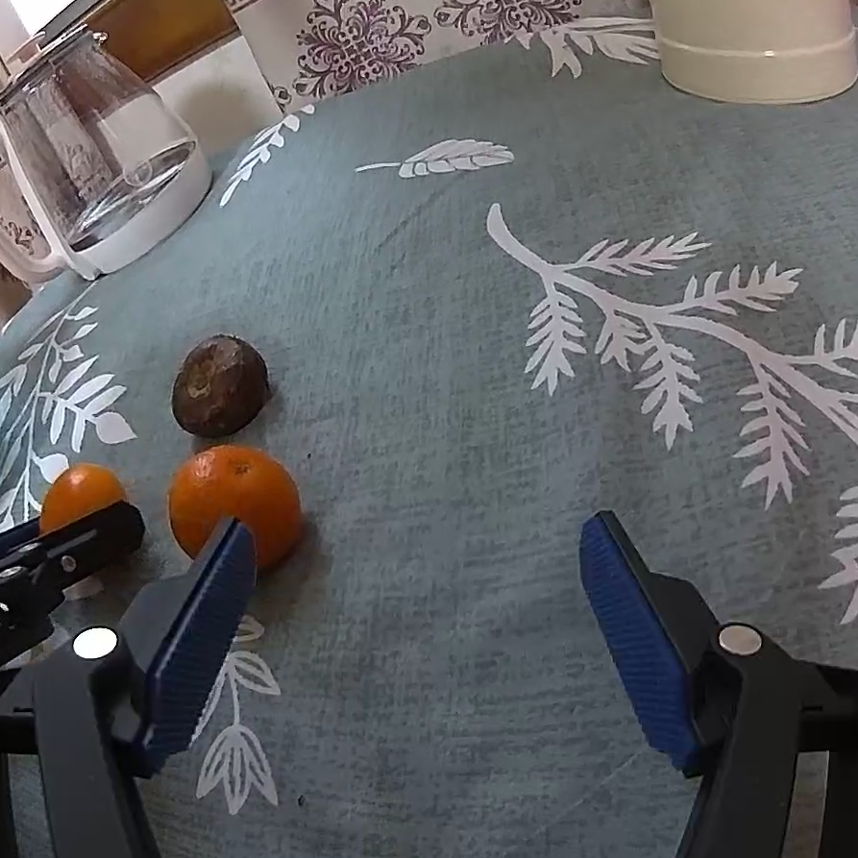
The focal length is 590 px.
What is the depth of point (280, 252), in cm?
30.7
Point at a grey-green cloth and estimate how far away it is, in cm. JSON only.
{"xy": [794, 336], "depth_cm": 14.8}
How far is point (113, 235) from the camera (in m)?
0.423
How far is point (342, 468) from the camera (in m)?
0.187
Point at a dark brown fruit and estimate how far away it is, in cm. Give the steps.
Pixel: (222, 379)
Edges: (198, 434), (244, 341)
Size in the image = sqrt((244 - 198)^2 + (434 - 341)^2) = 104 px
Actual size: about 4.0 cm
Distance = focal length * actual size / size in the image = 590 * 4.0 / 104 = 22.7 cm
